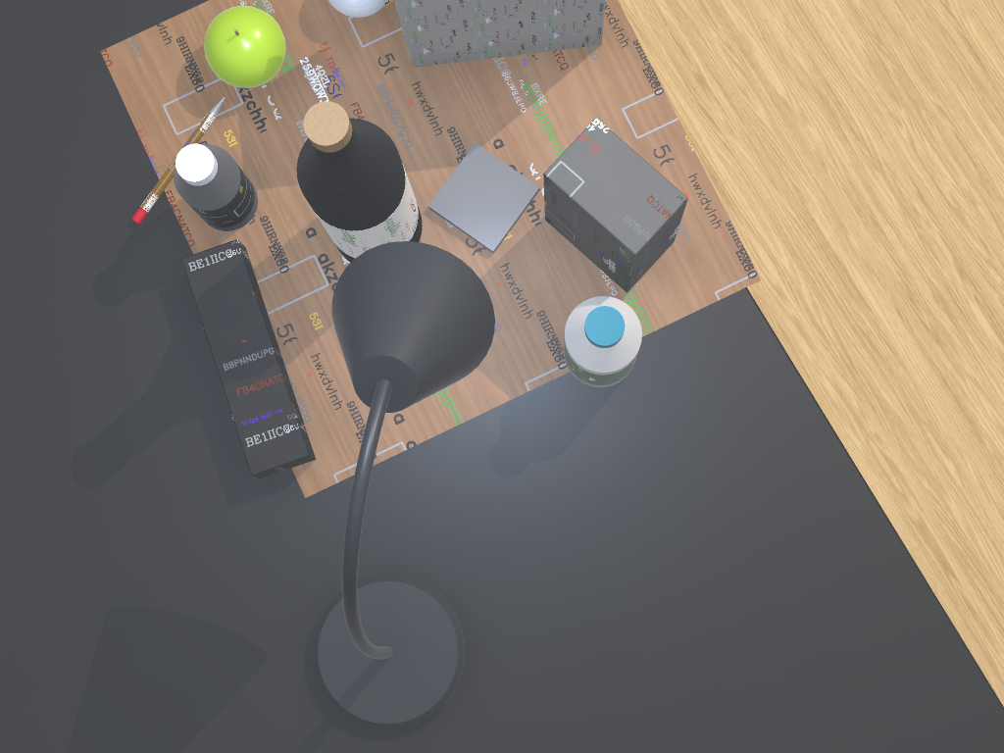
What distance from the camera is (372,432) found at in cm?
96.1

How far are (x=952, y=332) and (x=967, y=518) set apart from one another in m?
0.239

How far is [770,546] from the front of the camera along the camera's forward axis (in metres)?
1.318

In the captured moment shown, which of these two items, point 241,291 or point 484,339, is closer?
point 484,339

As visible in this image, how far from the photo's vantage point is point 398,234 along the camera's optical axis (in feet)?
4.180

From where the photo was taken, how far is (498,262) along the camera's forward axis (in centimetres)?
135.7

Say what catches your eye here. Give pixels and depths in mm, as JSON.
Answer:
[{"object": "bottle", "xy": [356, 181], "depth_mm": 1141}]

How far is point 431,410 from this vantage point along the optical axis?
1.342 meters

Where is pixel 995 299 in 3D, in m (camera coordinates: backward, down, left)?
(-2.104, -0.100, -0.639)

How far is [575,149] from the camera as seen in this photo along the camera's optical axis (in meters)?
1.210

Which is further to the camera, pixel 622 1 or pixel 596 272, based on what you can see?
pixel 622 1

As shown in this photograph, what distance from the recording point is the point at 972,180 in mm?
2126

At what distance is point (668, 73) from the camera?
85.01 inches

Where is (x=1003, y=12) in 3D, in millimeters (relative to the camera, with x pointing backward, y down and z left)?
(-2154, -483, -664)

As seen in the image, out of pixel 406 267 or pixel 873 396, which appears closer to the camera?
pixel 406 267

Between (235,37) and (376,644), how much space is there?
1.657ft

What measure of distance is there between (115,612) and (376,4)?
1.790ft

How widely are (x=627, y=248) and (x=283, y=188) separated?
0.331 m
